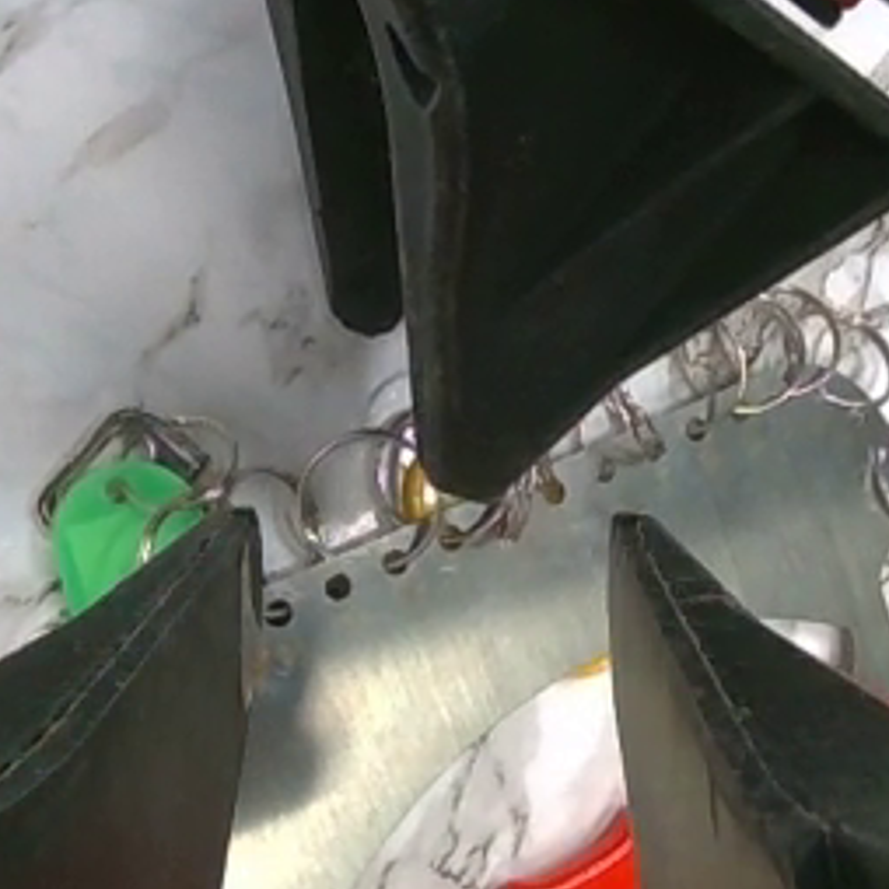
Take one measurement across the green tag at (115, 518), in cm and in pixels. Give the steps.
Physical size ≈ 2.0 cm
Edges: (58, 562), (172, 475)
Size in the image = √((172 - 58)² + (562 - 475)²) = 143 px
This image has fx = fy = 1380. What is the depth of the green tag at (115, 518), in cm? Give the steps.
Depth = focal length × physical size / size in the image = 1380 × 2.0 / 143 = 19.3 cm
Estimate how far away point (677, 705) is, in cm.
9.6
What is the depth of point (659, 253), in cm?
17.1
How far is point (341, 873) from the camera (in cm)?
20.9
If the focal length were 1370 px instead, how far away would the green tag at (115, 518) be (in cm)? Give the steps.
Depth = focal length × physical size / size in the image = 1370 × 2.0 / 143 = 19.2 cm
